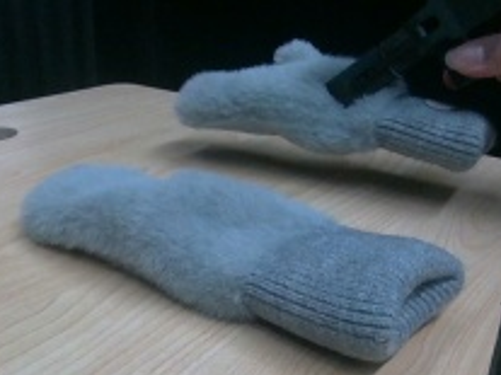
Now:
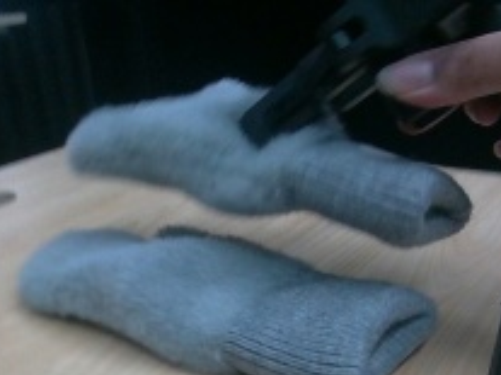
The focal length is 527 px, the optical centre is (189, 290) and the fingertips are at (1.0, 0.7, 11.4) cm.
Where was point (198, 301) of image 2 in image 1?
[218, 242]
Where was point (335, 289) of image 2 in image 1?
[366, 239]
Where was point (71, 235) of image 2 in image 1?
[81, 169]
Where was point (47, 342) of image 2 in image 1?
[51, 273]
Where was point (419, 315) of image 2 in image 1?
[448, 277]
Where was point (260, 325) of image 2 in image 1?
[286, 269]
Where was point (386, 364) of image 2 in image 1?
[411, 321]
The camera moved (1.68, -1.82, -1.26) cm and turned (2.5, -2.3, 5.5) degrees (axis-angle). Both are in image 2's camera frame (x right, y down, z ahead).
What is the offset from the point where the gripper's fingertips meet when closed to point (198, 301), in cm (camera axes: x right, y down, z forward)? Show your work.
Match in image 1: (218, 242)
Lens distortion: small
With the camera's turn undone = (218, 242) rotated by (-2.5, 2.3, -5.5) degrees = (235, 261)
Disparity in y = 261 - 301 = -40 px
Pixels from centre = 261 - 290 = -29 px
Depth = (focal length * move down - pixels from centre * move ahead) / disparity = (527 * (-1.82) - (-29) * (-1.26)) / (-40) = (-959.14 - 36.54) / (-40) = -995.68 / (-40) = 24.9 cm
Right of the camera = (x - centre x) * depth / focal length = (198 - 189) * 24.9 / 527 = 0.4 cm
Down from the camera = (y - centre y) * depth / focal length = (301 - 290) * 24.9 / 527 = 0.5 cm
From the fingertips = (right, down, depth) - fingertips = (0.4, 0.5, 24.9) - (1.0, 0.7, 11.4) = (-0.6, -0.2, 13.5) cm
Between the fingers? no
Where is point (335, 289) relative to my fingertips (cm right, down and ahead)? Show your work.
Match in image 1: (366, 239)
Lens distortion: small
With the camera's turn undone = (366, 239) rotated by (-2.5, 2.3, -5.5) degrees = (384, 244)
Disparity in x = 384 - 335 = 49 px
Pixels from centre = 384 - 189 = 195 px
Depth = (focal length * move right - pixels from centre * move ahead) / disparity = (527 * 1.68 - 195 * (-1.26)) / 49 = (885.36 - (-245.7)) / 49 = 1131.06 / 49 = 23.1 cm
Right of the camera = (x - centre x) * depth / focal length = (335 - 189) * 23.1 / 527 = 6.4 cm
Down from the camera = (y - centre y) * depth / focal length = (289 - 290) * 23.1 / 527 = 0.0 cm
From the fingertips = (right, down, depth) - fingertips = (6.4, 0.0, 23.1) - (1.0, 0.7, 11.4) = (5.4, -0.7, 11.7) cm
Between the fingers? no
